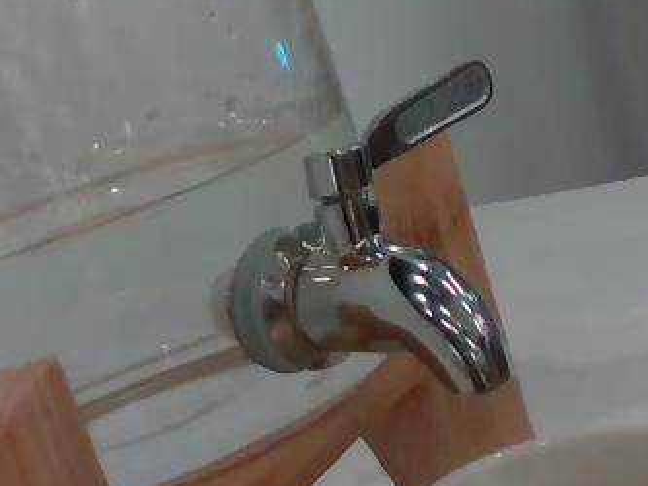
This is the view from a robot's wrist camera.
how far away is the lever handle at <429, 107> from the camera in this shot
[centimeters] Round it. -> approx. 26cm
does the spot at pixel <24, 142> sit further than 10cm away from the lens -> yep
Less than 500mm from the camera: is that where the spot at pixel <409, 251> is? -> yep
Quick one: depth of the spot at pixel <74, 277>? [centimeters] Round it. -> approx. 25cm
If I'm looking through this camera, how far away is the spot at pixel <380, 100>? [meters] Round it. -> approx. 0.87m
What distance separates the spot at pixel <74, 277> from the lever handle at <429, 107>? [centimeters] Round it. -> approx. 9cm
